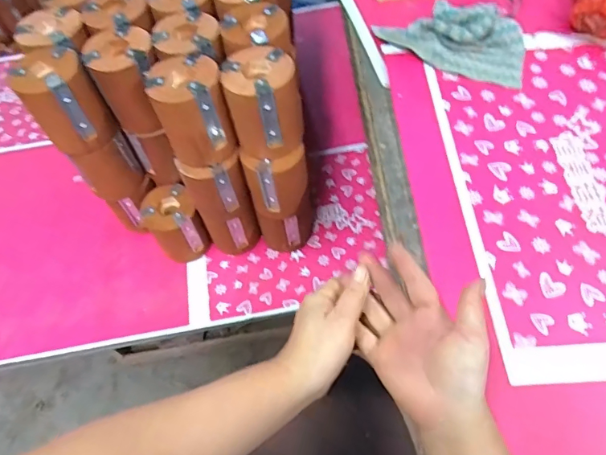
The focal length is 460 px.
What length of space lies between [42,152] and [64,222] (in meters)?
0.175

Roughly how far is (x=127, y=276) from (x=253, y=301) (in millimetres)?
208

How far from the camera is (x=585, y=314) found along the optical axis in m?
0.402

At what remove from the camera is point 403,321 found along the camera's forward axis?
1.241 feet

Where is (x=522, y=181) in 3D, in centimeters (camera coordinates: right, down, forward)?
(22.9, -4.8, 47.9)

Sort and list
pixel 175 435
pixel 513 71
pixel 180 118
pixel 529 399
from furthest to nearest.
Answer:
pixel 513 71, pixel 180 118, pixel 529 399, pixel 175 435

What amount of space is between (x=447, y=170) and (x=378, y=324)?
195 millimetres

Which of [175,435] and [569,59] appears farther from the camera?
[569,59]

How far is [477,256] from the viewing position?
43.4cm

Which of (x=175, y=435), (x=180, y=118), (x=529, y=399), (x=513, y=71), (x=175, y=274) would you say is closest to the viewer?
(x=175, y=435)

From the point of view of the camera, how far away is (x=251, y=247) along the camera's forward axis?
28.13 inches

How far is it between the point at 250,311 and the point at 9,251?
416 millimetres

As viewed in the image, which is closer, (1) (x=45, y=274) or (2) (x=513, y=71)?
(2) (x=513, y=71)

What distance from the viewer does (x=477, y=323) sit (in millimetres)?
333

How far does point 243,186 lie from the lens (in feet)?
1.947

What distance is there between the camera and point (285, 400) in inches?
13.02

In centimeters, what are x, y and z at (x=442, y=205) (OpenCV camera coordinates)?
(14.3, -2.3, 47.1)

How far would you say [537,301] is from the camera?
41.0 cm

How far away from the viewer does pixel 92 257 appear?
73.6 cm

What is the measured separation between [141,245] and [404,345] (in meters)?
0.510

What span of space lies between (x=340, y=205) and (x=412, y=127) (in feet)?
0.818

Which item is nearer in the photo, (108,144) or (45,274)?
(108,144)

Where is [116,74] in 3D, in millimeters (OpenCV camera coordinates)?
(-210, -172, 518)
